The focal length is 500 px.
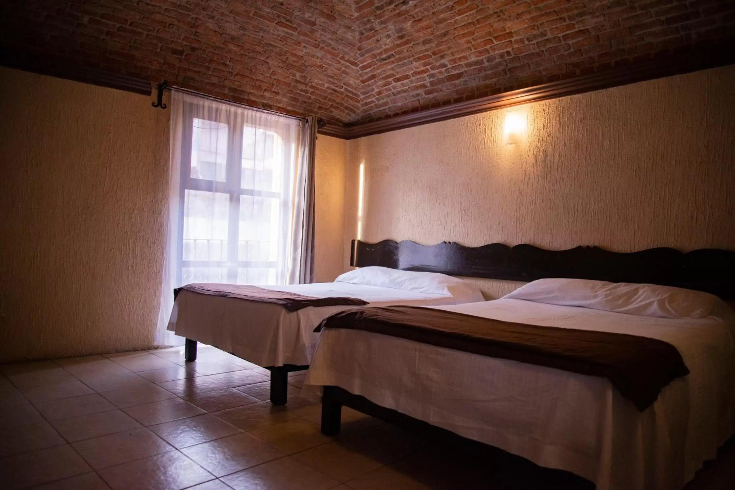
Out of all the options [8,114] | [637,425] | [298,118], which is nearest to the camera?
[637,425]

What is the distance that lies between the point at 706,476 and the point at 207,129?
4450 millimetres

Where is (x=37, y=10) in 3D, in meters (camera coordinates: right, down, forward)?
(-2.31, -1.64, 3.53)

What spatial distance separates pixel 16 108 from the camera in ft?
12.5

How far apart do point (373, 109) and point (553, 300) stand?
118 inches

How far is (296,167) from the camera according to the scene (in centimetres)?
543

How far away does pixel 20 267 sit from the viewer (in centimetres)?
388

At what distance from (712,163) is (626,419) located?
245 cm

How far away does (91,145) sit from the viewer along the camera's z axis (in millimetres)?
4145

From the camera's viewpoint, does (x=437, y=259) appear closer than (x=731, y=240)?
No

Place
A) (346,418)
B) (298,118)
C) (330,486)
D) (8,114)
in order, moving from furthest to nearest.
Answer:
(298,118) → (8,114) → (346,418) → (330,486)

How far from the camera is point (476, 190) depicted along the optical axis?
463 centimetres

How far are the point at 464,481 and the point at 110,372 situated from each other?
8.97 ft

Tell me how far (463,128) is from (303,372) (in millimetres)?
2651

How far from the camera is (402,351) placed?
7.41ft

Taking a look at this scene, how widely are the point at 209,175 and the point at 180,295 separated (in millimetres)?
1271

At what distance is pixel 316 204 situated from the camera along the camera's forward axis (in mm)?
5707

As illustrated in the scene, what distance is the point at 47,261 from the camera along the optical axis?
13.1 feet

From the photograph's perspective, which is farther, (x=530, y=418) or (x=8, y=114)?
(x=8, y=114)

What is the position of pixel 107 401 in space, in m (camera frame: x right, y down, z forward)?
(-1.56, 0.94, 3.03)

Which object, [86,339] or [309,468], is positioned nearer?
[309,468]

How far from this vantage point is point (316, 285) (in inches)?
185

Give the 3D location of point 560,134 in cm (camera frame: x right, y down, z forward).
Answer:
(155, -89, 406)
